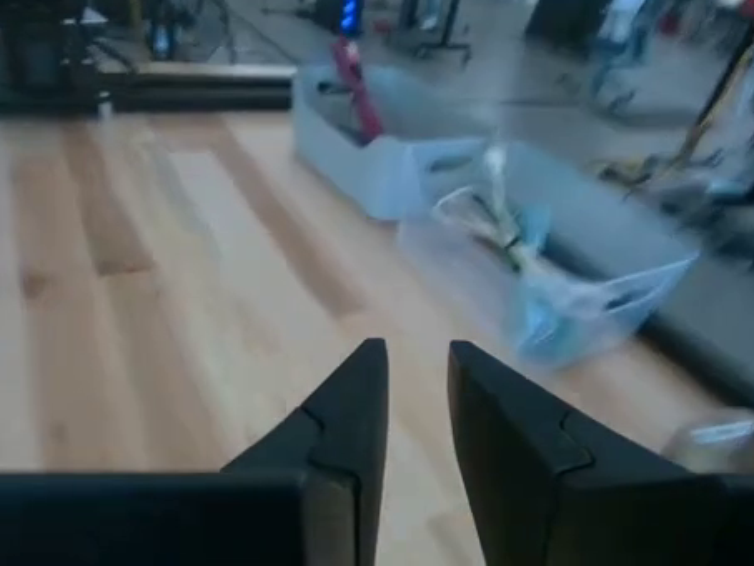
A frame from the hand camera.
1. fingers to the grey bin at <375, 172> how far
My estimate: 37.3 centimetres.
